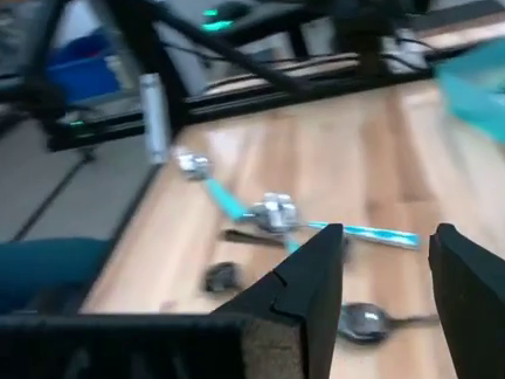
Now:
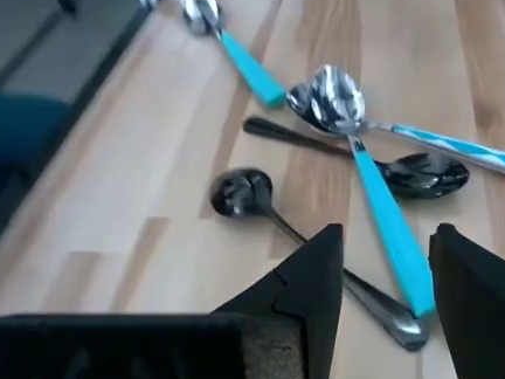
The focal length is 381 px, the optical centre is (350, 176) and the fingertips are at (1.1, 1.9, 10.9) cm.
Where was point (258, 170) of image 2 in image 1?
[232, 262]
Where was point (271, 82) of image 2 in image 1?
[239, 206]
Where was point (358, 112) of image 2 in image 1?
[290, 217]
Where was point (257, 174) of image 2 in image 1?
[232, 265]
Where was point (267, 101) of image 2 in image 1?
[235, 218]
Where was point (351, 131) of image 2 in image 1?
[286, 230]
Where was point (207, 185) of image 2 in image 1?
[200, 277]
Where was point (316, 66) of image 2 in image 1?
[265, 192]
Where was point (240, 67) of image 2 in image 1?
[218, 198]
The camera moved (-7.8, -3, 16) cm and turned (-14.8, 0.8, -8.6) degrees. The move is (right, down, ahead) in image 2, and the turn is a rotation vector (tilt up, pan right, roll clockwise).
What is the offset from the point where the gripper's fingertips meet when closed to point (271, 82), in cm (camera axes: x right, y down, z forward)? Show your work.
Same point in image 1: (239, 206)
Lens distortion: small
Without the rotation = (239, 206) rotated by (14.8, -0.8, 8.6) degrees = (235, 89)
Parallax in x = 235 - 271 = -36 px
Pixels from centre = 235 - 350 = -115 px
Depth = (focal length * move right - pixels from centre * move ahead) / parallax = (381 * (-7.8) - (-115) * 16) / (-36) = (-2971.8 - (-1840)) / (-36) = -1131.8 / (-36) = 31.4 cm
Right of the camera = (x - centre x) * depth / focal length = (271 - 350) * 31.4 / 381 = -6.5 cm
Down from the camera = (y - centre y) * depth / focal length = (82 - 176) * 31.4 / 381 = -7.7 cm
From the fingertips = (right, down, depth) - fingertips = (-6.5, -7.7, 31.4) - (1.1, 1.9, 10.9) = (-7.6, -9.6, 20.5) cm
Between the fingers? no
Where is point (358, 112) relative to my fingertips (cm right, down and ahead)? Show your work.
Same point in image 1: (290, 217)
Lens distortion: small
Without the rotation = (290, 217) rotated by (14.8, -0.8, 8.6) degrees = (286, 108)
Parallax in x = 286 - 358 = -72 px
Pixels from centre = 286 - 350 = -64 px
Depth = (focal length * move right - pixels from centre * move ahead) / parallax = (381 * (-7.8) - (-64) * 16) / (-72) = (-2971.8 - (-1024)) / (-72) = -1947.8 / (-72) = 27.1 cm
Right of the camera = (x - centre x) * depth / focal length = (358 - 350) * 27.1 / 381 = 0.6 cm
Down from the camera = (y - centre y) * depth / focal length = (112 - 176) * 27.1 / 381 = -4.6 cm
From the fingertips = (right, down, depth) - fingertips = (0.6, -4.6, 27.1) - (1.1, 1.9, 10.9) = (-0.5, -6.5, 16.2) cm
Between the fingers? no
